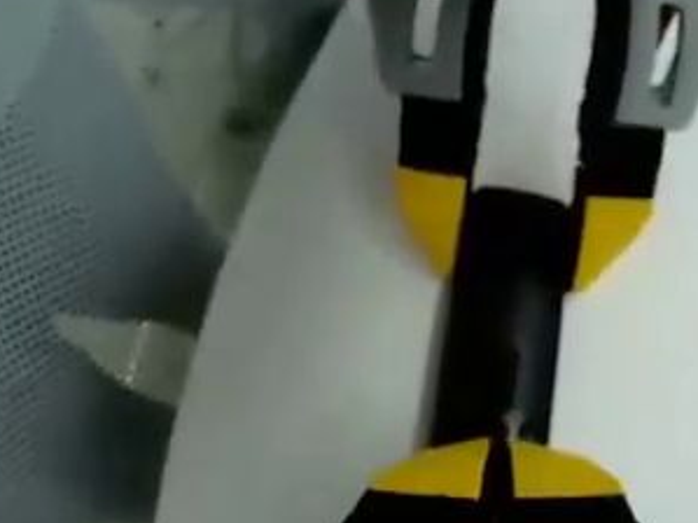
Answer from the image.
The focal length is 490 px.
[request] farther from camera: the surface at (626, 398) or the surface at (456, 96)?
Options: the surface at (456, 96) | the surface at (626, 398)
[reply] the surface at (626, 398)
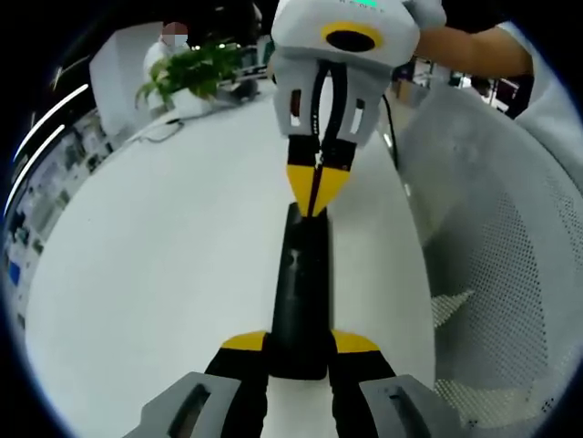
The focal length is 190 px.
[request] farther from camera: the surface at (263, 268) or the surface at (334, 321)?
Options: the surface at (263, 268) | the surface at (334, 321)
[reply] the surface at (263, 268)
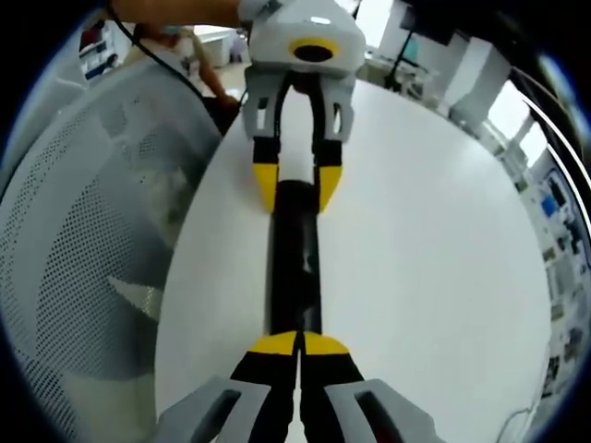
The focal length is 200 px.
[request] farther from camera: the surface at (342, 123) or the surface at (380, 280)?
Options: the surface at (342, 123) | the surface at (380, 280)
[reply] the surface at (380, 280)
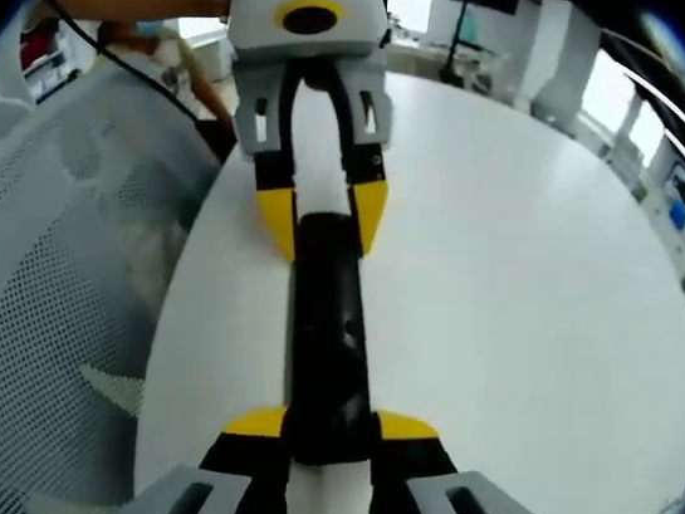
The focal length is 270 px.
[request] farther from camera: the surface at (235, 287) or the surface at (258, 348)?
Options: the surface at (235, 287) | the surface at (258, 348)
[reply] the surface at (235, 287)
